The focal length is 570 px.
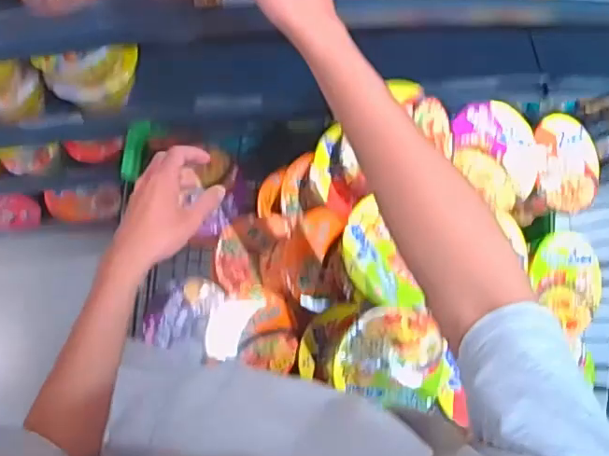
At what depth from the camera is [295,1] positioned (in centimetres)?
40.3

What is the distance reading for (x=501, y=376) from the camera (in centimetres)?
32.8

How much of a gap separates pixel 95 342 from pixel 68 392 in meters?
0.05

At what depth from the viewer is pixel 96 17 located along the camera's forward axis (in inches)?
26.29

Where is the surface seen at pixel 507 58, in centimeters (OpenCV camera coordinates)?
(36.3, -28.4, 92.4)

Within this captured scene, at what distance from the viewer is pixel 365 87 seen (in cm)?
39.5

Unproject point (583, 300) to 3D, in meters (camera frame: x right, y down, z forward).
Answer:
(0.406, 0.108, 0.754)

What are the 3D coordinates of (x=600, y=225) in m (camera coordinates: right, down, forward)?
(0.448, 0.004, 0.778)

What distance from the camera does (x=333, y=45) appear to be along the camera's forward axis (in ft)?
1.31

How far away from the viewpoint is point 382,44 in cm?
85.9

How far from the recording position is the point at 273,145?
103.4cm

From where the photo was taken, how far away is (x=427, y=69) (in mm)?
900

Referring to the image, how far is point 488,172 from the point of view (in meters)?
0.73
